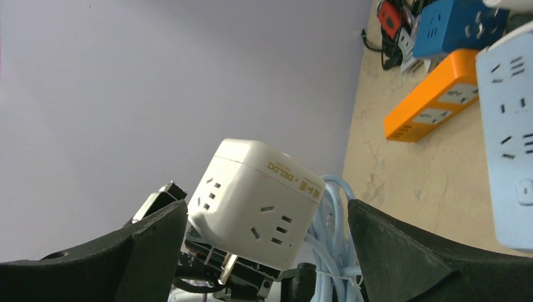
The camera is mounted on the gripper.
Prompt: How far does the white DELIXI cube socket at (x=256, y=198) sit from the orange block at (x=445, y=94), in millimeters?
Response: 261 millimeters

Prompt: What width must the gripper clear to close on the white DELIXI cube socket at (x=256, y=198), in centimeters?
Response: 6.8 centimeters

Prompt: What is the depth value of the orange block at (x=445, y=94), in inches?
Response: 11.4 inches

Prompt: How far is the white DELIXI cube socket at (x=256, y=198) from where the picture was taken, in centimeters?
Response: 14.0 centimeters

